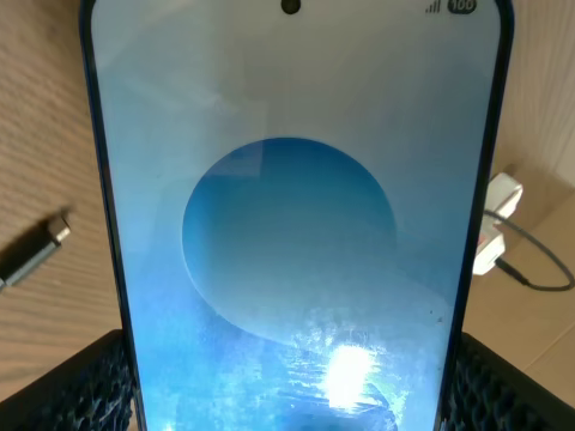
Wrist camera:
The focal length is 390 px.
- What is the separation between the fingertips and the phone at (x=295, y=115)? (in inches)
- 2.3 inches
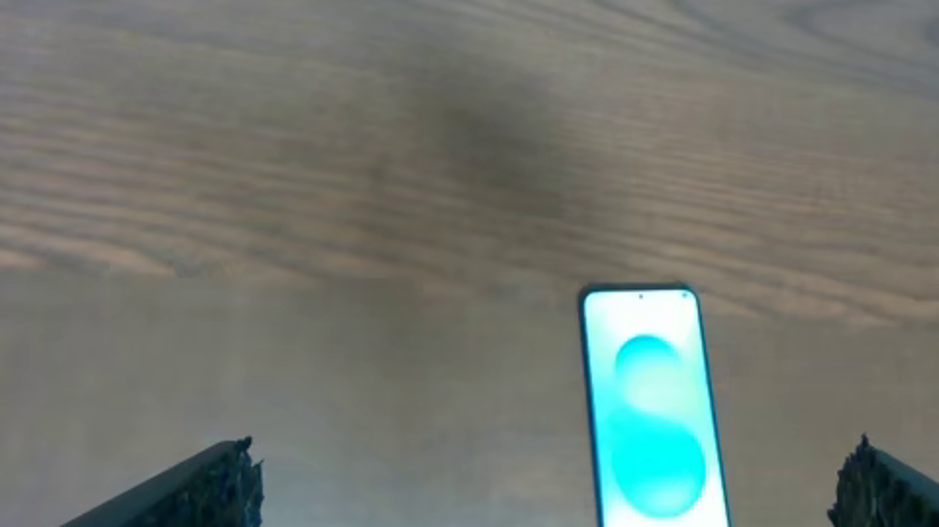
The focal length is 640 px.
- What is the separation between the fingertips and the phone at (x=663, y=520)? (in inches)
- 11.1 inches
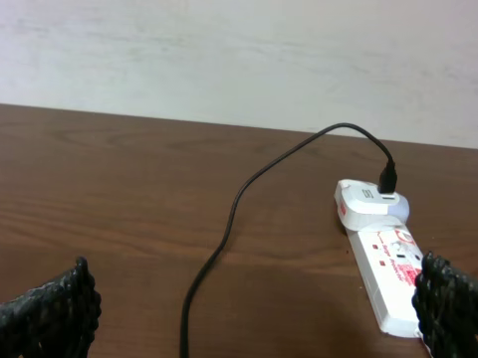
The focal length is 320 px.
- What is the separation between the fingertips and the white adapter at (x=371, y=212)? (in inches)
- 10.5 inches
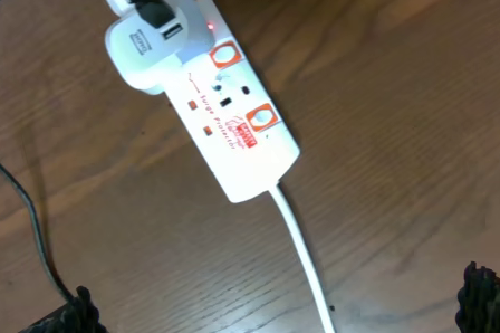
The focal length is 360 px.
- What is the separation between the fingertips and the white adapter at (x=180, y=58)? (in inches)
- 7.7 inches
